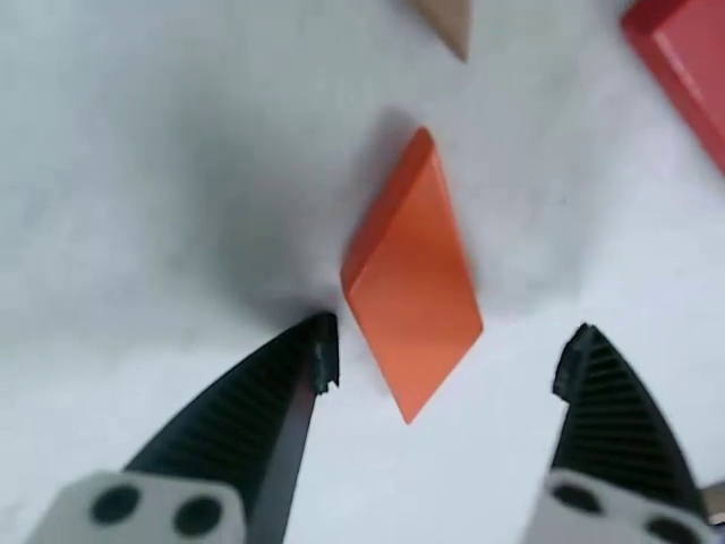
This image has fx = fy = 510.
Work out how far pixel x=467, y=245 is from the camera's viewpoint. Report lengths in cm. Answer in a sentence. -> Pixel x=467, y=245 lies at roughly 12.6 cm from the camera.
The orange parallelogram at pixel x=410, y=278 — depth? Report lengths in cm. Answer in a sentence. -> The z-distance from the camera to the orange parallelogram at pixel x=410, y=278 is 12.0 cm.
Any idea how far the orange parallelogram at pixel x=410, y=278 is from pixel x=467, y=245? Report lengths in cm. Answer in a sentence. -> distance from the orange parallelogram at pixel x=410, y=278 to pixel x=467, y=245 is roughly 1.8 cm
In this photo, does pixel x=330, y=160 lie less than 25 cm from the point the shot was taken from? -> Yes.
